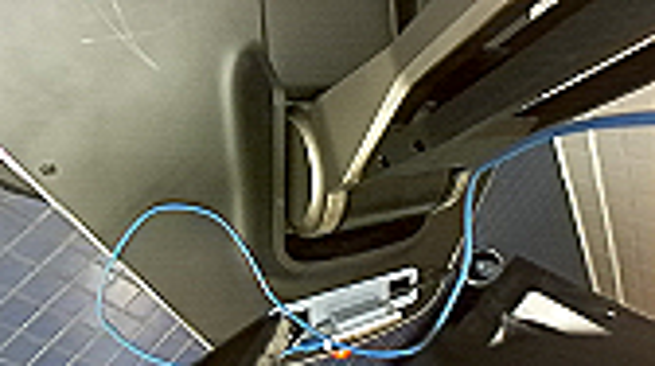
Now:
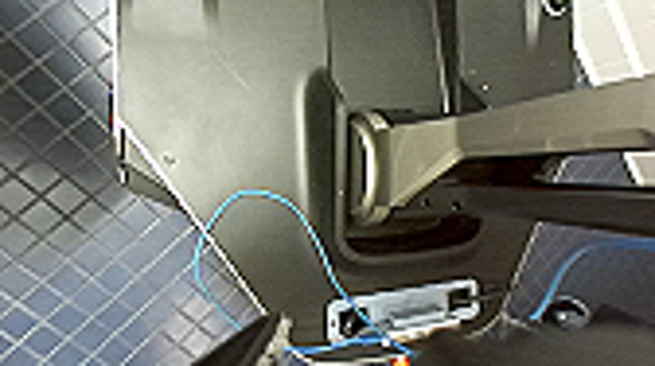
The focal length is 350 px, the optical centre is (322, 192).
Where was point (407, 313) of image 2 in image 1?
[348, 311]
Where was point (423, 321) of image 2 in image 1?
[363, 320]
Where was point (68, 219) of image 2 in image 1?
out of view
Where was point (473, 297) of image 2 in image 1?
[413, 285]
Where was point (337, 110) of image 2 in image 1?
[274, 102]
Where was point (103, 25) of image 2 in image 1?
out of view
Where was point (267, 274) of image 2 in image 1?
[194, 294]
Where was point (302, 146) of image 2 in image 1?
[231, 142]
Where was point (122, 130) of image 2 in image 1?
out of view
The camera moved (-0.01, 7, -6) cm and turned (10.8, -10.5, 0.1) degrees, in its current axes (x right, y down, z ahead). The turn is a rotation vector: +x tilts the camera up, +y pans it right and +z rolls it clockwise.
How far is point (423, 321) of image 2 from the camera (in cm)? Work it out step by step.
In image 1: (363, 320)
Lens distortion: small
Corrected for the turn = (363, 320) rotated by (-10.8, 10.5, -0.1) degrees = (438, 409)
Disparity in y = 409 - 321 = 88 px
Pixels from centre = 409 - 192 = 217 px
Depth = (focal length · move down - pixels from centre · move ahead) / disparity = (350 · 7 - 217 · (-6)) / 88 = (2450 - (-1302)) / 88 = 3752 / 88 = 42.6 cm
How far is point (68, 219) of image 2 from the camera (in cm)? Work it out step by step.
In image 1: out of view, so can't triangulate
Depth by eye ≈ 60.9 cm
